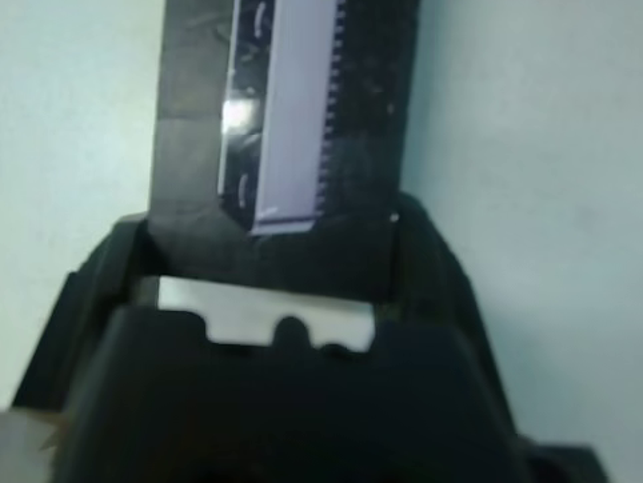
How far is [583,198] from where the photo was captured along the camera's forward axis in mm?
125

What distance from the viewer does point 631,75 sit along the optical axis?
124mm

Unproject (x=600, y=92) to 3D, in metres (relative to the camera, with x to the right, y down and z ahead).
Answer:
(0.079, -0.043, 0.124)

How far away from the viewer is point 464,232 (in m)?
0.126

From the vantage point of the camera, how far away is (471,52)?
12.5cm

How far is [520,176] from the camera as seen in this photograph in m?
0.125

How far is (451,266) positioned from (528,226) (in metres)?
0.050

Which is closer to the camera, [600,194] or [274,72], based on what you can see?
[274,72]

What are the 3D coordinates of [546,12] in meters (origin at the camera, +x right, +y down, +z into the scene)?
(0.065, -0.067, 0.124)

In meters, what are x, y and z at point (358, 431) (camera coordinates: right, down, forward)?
(0.004, 0.022, 0.047)

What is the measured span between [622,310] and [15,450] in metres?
0.148

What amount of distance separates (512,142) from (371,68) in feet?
0.188

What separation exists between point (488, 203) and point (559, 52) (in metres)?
0.047

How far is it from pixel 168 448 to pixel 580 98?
0.139 meters

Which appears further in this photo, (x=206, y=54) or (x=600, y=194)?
(x=600, y=194)

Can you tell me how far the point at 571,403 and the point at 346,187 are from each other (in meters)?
0.096

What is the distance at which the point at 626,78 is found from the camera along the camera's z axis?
4.89 inches

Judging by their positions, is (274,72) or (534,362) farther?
(534,362)

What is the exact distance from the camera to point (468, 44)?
0.409 ft

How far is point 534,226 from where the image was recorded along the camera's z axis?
12.5 cm

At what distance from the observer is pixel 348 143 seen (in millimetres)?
91
